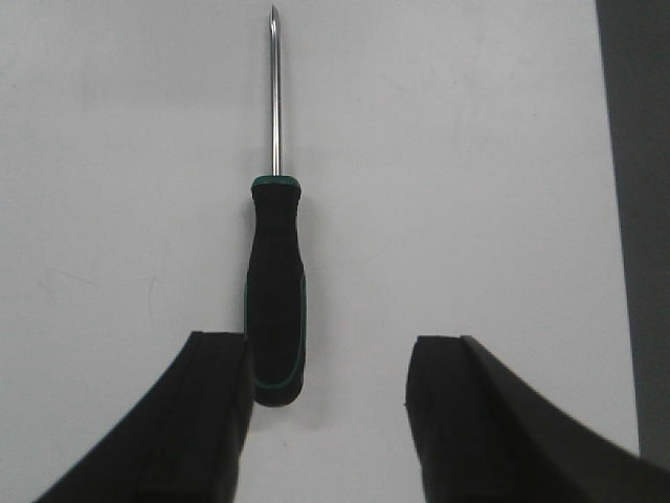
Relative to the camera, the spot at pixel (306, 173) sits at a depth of 0.285 m.
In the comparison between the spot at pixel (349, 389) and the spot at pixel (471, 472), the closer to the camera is the spot at pixel (471, 472).
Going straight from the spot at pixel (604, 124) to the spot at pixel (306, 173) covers 0.172 m.
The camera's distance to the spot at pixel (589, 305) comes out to 0.282 m.
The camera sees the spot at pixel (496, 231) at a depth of 0.285 m.
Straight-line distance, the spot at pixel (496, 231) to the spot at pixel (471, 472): 0.222 m.
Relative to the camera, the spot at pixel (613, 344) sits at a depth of 0.279 m.
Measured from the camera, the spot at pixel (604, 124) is 0.296 m away.
